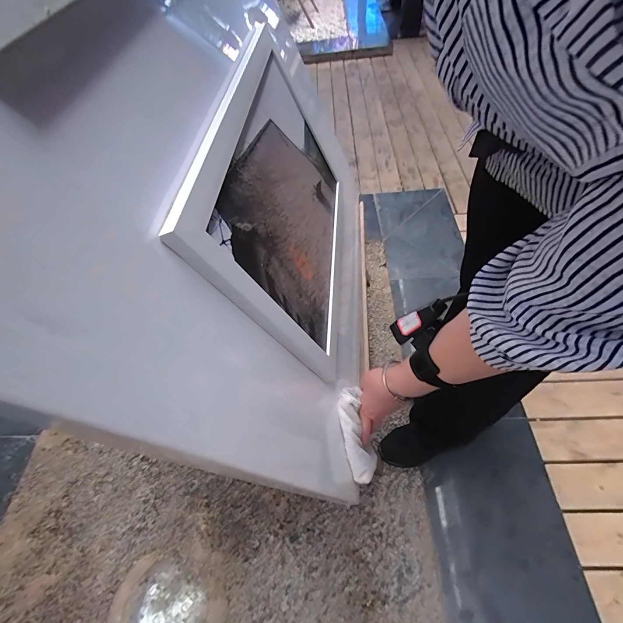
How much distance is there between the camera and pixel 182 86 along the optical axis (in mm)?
341

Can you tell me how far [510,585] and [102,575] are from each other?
904 mm

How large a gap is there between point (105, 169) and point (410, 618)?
927 mm

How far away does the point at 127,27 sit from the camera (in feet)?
0.886

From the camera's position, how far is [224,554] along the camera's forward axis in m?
0.759

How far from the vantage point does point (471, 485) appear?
2.595 ft

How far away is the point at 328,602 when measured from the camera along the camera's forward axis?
0.700 meters

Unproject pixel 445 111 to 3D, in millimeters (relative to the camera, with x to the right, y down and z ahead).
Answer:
(740, -1106, 1821)

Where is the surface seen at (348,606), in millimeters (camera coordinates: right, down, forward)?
(77, 624, 695)

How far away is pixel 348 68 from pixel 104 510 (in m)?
2.847

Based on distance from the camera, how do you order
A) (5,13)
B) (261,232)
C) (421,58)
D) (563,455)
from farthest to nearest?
(421,58), (563,455), (261,232), (5,13)

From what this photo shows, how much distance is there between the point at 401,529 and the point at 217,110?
895 mm

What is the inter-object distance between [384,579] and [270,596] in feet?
0.822

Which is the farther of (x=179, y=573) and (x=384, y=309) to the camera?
(x=384, y=309)

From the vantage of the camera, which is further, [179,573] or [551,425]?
[551,425]

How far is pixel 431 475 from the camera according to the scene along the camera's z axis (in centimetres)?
81.1

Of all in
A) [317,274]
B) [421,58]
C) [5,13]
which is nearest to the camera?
[5,13]

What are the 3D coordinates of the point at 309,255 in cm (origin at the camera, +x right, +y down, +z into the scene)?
(-0.3, -8.6, 50.2)

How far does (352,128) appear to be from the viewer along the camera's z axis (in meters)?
1.902

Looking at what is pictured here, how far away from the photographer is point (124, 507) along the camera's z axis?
0.832 metres

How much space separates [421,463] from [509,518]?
0.698 ft

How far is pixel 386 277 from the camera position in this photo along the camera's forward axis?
3.912ft

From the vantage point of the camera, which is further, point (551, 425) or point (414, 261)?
point (414, 261)
